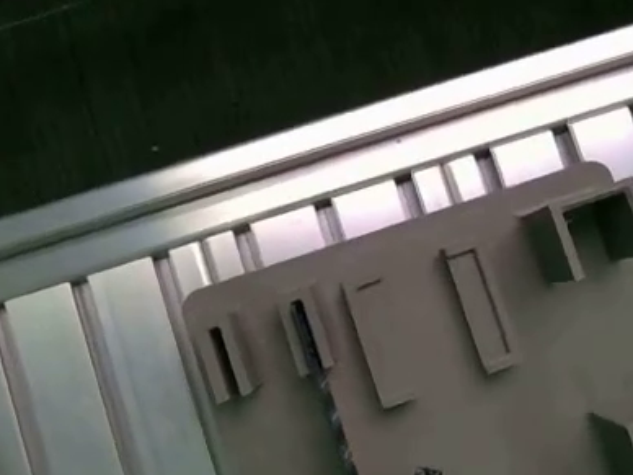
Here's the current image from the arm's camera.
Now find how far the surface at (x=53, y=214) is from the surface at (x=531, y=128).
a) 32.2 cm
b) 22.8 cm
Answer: b) 22.8 cm
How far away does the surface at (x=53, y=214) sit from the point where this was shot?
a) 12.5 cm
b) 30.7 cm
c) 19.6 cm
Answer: b) 30.7 cm
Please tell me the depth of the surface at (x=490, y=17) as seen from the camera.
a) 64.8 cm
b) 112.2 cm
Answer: b) 112.2 cm
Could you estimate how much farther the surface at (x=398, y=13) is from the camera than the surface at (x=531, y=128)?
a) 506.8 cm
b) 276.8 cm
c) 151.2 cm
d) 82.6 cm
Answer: d) 82.6 cm
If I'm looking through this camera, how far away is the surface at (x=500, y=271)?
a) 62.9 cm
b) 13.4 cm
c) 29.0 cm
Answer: c) 29.0 cm
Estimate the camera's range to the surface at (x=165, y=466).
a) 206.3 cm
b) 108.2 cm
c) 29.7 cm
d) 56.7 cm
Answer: c) 29.7 cm
